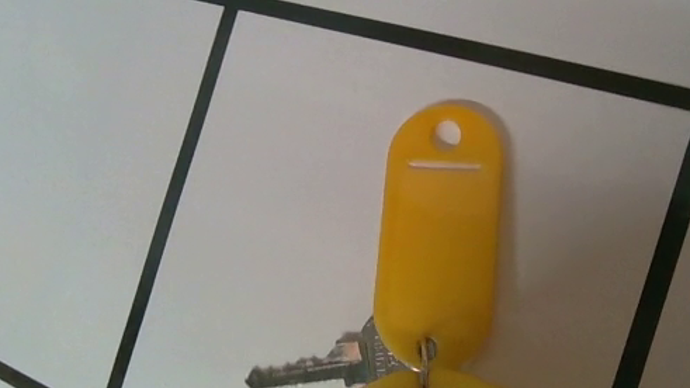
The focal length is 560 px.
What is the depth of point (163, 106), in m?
0.127
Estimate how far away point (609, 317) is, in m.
0.096
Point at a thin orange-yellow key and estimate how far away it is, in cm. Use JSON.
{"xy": [443, 183], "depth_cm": 10.4}
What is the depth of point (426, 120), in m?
0.107
